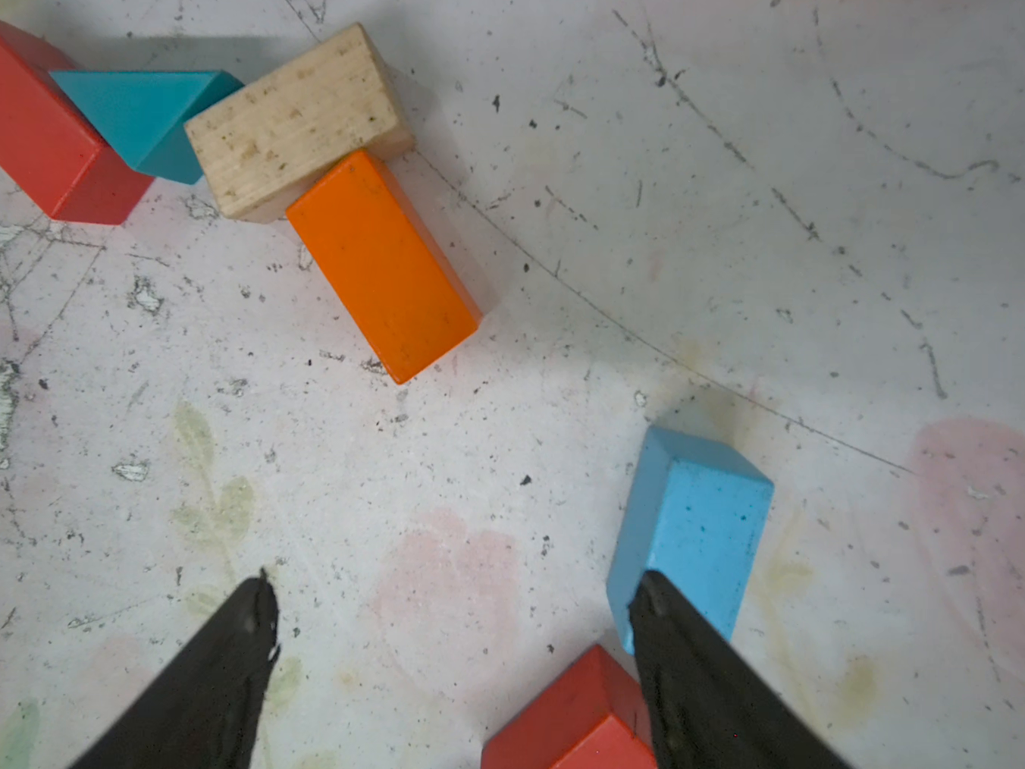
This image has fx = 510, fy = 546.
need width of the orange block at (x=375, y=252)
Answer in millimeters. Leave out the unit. 31
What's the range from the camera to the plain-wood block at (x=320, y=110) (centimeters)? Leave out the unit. 15
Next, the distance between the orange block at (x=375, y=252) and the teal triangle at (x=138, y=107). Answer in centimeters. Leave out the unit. 8
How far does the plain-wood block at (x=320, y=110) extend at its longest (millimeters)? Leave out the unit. 60
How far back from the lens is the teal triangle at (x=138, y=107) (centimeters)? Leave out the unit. 15
